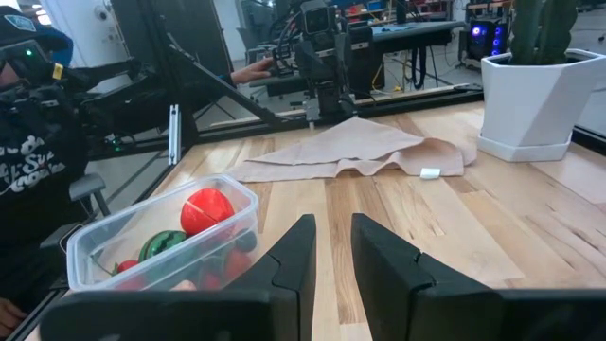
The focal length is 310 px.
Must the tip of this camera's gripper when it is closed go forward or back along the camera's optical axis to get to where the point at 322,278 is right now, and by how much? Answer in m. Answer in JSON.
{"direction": "forward", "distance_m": 0.216}

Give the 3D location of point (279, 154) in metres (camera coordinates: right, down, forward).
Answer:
(-0.049, -0.038, 0.637)

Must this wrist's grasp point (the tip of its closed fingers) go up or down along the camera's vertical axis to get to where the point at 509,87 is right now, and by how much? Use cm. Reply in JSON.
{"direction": "up", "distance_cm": 14.0}

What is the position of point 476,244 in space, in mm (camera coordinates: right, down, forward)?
(188, 78, 330)

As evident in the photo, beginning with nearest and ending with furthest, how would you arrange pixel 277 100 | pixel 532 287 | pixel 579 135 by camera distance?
pixel 532 287
pixel 579 135
pixel 277 100

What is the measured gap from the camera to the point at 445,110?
2.366 feet

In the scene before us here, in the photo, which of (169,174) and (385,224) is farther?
(169,174)

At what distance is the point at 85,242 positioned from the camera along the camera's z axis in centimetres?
30.7

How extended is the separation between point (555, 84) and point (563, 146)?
0.333ft

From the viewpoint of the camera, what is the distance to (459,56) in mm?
5180

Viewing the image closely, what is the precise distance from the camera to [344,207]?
1.425 feet

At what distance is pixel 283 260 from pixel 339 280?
0.268 meters

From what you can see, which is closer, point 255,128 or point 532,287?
point 532,287

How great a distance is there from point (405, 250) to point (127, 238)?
0.350 metres

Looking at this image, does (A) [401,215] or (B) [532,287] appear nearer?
(B) [532,287]

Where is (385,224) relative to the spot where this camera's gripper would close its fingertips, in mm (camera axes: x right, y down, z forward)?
(93, 46, 278)

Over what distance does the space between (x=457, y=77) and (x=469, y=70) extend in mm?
435

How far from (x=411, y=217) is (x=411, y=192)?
0.058m

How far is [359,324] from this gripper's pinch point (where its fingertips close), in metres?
0.202

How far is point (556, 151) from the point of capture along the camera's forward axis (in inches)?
17.46

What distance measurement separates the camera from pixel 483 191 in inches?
16.24

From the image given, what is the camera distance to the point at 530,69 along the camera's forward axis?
403 mm

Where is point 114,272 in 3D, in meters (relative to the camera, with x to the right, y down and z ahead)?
(-0.199, 0.104, 0.320)

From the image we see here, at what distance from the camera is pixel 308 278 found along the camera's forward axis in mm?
73

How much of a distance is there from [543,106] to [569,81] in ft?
0.125

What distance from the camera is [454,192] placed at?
1.381ft

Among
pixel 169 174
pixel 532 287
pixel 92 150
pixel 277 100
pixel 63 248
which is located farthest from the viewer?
pixel 277 100
